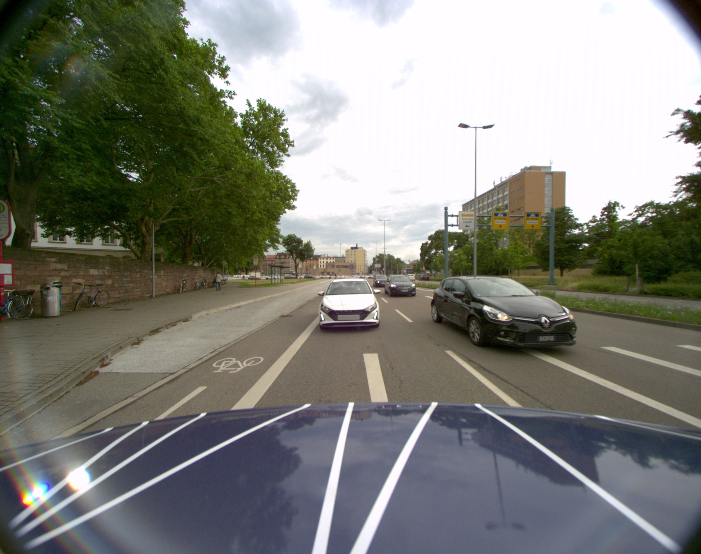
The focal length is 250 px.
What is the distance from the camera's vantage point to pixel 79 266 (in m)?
9.94

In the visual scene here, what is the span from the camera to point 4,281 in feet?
23.6

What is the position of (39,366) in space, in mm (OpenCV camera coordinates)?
(-5624, 1556, 4431)

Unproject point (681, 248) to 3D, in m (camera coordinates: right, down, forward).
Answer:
(29.63, -2.82, 22.14)

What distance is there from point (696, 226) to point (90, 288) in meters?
48.9

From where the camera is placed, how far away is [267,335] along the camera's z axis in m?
7.30

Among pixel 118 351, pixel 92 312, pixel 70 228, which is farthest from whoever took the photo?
pixel 70 228

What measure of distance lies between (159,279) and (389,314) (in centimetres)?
1484

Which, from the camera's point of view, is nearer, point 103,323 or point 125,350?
point 125,350

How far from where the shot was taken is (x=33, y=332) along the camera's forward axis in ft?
21.9

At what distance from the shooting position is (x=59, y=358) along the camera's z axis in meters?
4.86

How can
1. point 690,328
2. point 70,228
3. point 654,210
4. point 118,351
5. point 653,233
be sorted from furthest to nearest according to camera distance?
1. point 654,210
2. point 653,233
3. point 70,228
4. point 690,328
5. point 118,351

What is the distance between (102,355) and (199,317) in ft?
15.0

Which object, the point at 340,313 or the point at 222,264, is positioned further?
the point at 222,264

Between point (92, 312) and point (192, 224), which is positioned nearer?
point (92, 312)

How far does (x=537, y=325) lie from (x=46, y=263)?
14.8 m

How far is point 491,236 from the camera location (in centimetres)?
5267

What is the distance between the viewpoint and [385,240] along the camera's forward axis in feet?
162

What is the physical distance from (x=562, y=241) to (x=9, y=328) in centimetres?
4965

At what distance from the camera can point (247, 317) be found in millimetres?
10354

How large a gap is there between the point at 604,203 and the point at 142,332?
2030 inches

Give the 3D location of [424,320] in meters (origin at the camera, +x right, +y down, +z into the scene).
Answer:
(2.58, 1.45, 8.76)

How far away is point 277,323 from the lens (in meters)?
9.15
